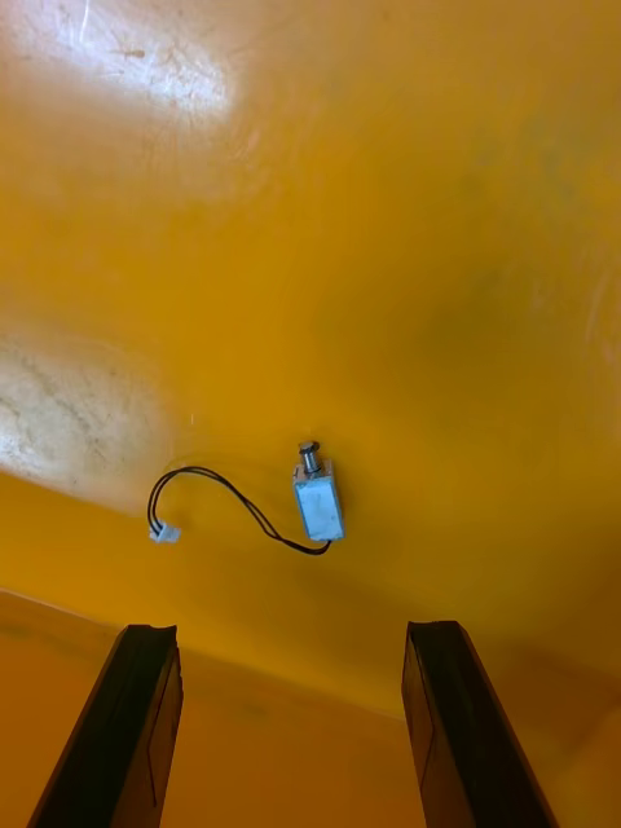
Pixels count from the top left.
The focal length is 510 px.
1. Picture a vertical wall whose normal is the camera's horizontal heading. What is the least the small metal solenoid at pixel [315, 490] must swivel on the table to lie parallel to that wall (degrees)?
76
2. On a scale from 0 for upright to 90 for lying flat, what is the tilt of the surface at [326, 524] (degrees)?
86
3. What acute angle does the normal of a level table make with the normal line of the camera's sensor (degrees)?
26
